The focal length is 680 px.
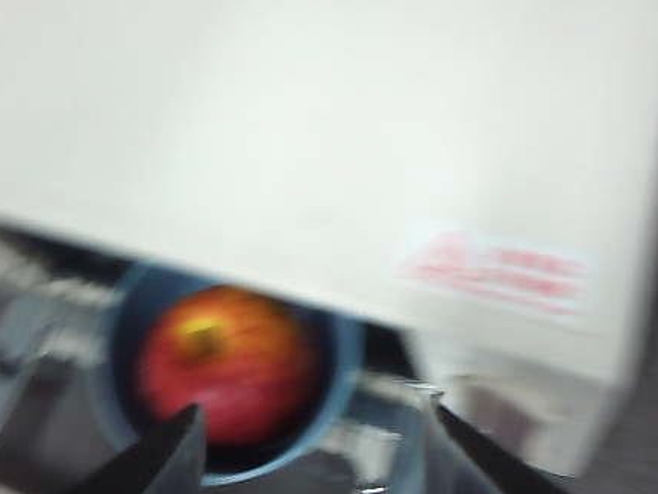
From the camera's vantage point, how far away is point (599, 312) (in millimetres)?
200

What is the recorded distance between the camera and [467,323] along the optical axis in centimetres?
20.8

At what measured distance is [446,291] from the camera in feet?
0.702

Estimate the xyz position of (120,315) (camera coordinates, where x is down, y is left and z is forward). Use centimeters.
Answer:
(3.3, 10.0, 32.7)

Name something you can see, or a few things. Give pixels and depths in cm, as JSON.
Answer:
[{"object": "bowl", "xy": [332, 382], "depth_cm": 29.8}, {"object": "apple", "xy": [228, 367], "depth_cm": 29.4}]

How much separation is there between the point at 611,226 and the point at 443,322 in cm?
5.8

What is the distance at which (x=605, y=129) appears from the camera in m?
0.225

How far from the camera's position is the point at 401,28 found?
0.261m

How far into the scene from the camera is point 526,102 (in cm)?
23.6

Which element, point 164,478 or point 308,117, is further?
point 308,117

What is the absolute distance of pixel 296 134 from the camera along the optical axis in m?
0.250

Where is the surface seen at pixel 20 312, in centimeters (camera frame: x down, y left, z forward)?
(4.3, 20.1, 44.2)

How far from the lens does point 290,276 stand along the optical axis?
0.227 metres

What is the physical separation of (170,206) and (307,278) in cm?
6.0

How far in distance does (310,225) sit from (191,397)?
0.349 ft

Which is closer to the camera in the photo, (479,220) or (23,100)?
(479,220)

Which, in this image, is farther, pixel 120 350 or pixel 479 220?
pixel 120 350
